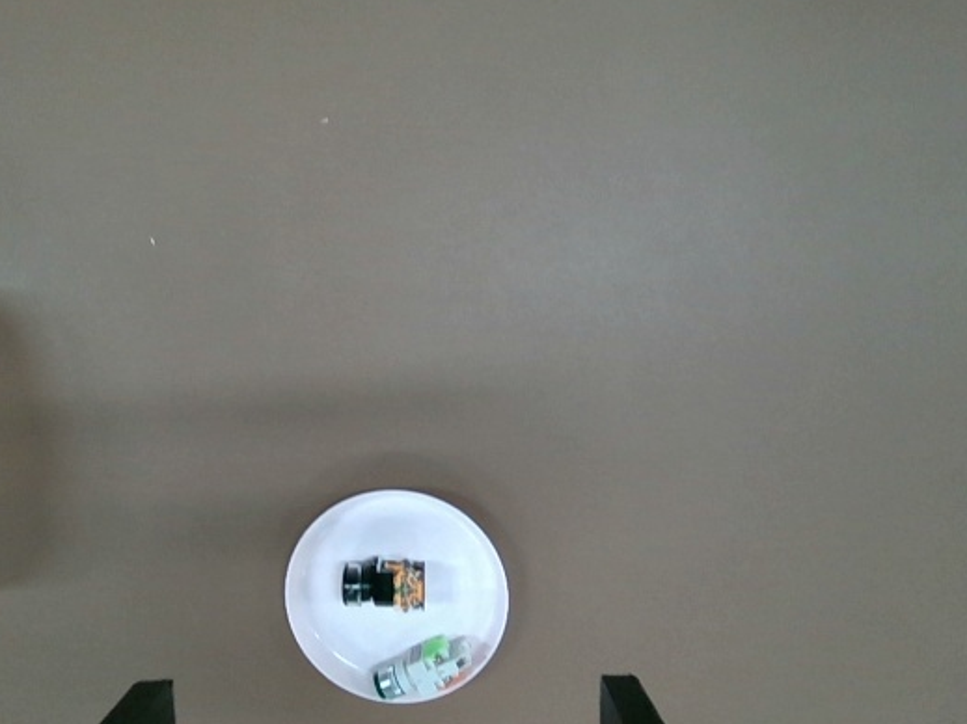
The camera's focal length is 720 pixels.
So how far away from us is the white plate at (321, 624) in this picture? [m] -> 0.615m
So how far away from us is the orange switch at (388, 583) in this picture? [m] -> 0.576m
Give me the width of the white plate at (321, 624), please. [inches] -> 7.3in
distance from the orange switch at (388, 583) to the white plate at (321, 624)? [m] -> 0.084m
